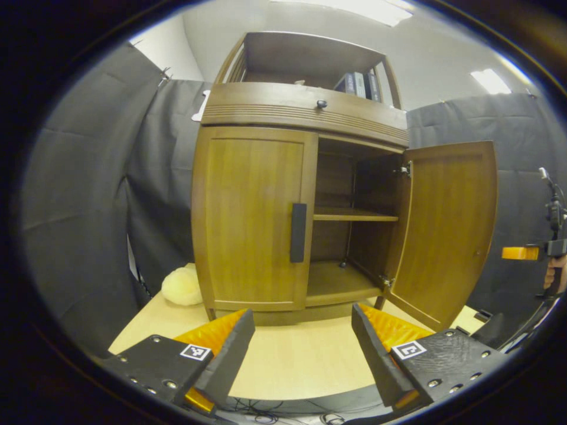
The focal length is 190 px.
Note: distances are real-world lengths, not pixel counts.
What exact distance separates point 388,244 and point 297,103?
0.569 m

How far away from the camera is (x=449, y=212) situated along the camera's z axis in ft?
1.068

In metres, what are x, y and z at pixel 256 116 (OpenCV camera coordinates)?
(-0.073, -0.273, 0.416)

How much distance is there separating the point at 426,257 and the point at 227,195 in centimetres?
54.8

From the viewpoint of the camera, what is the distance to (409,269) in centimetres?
43.8

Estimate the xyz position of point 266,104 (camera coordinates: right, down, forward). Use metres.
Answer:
(-0.050, -0.317, 0.415)

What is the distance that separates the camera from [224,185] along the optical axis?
435 millimetres

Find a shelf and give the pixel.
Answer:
(354, 215)

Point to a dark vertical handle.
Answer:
[297,232]

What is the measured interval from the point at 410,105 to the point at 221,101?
66.44 inches

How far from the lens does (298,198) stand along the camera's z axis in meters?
0.477

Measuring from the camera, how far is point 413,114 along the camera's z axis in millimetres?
1121

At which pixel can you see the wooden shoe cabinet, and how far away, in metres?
(301, 113), 0.435 metres

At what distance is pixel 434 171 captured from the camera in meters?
0.369

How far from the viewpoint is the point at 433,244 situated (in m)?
0.365

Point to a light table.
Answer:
(301,360)

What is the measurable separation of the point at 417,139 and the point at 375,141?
3.571ft

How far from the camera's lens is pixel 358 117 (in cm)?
45.6
